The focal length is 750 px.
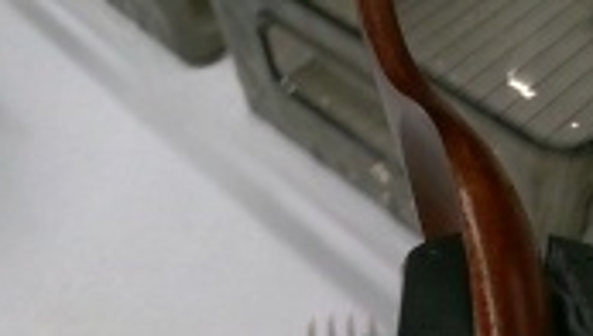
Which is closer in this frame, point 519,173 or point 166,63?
point 519,173

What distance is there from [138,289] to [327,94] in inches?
3.42

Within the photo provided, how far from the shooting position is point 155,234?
26.3 cm

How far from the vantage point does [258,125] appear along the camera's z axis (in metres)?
0.288

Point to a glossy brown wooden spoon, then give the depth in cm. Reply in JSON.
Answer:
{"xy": [488, 241], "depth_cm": 8.3}

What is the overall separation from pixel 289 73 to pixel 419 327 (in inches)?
7.16

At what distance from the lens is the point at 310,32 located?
213 millimetres

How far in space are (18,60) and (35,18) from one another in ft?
0.091

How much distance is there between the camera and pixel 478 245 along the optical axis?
0.275 ft

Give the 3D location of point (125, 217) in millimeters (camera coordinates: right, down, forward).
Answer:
(-57, 18, 271)

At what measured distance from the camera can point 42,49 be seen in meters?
0.347

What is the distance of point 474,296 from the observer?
0.081 meters

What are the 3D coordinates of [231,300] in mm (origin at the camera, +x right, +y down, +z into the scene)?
(-19, 42, 238)

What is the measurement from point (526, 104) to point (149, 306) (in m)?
0.148

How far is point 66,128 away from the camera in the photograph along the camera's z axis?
0.309 metres

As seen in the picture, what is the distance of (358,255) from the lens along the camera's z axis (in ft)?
0.783

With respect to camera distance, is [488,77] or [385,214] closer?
[385,214]

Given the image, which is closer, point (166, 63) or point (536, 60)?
point (536, 60)
